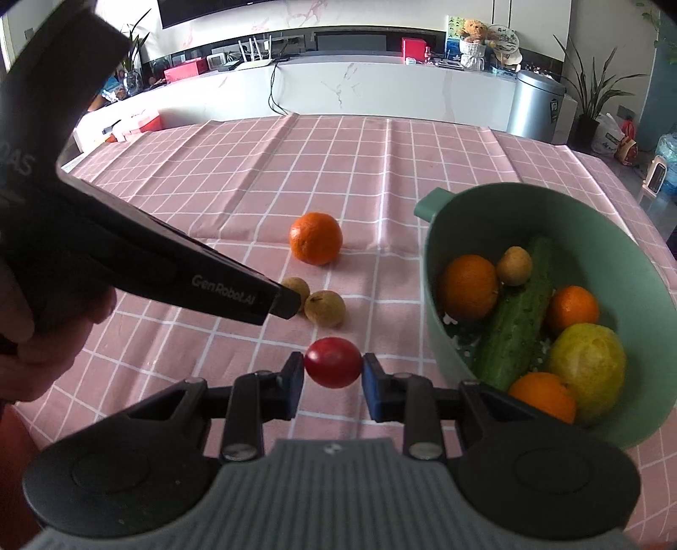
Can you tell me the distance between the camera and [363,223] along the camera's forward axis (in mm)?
299

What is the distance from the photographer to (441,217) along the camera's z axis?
0.590 feet

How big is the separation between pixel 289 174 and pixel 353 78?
4.396 ft

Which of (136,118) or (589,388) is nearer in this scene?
(589,388)

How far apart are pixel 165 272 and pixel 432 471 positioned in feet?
0.277

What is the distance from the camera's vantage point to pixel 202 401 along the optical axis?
0.262 feet

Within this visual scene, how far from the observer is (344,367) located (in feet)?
0.435

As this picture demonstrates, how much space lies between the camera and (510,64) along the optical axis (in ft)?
3.924

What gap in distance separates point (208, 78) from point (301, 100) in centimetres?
56.0

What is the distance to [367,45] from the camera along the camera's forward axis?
1.415m

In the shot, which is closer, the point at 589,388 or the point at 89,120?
the point at 589,388

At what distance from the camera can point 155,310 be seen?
9.60 inches

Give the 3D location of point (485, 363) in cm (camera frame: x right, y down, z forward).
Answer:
(9.2, 4.8, 17.2)

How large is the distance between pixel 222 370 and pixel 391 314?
0.128 metres

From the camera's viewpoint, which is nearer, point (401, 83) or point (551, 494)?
point (551, 494)

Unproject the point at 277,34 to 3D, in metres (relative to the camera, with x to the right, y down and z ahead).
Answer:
(-0.326, -1.432, 1.371)

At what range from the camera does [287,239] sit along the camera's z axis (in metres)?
0.286

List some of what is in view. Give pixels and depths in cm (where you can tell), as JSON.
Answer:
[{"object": "metal bin", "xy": [535, 105], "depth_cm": 104.5}, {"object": "small red tomato", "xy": [332, 362], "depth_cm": 13.2}, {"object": "green bowl", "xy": [436, 296]}, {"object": "white counter", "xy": [381, 88], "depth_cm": 136.8}]
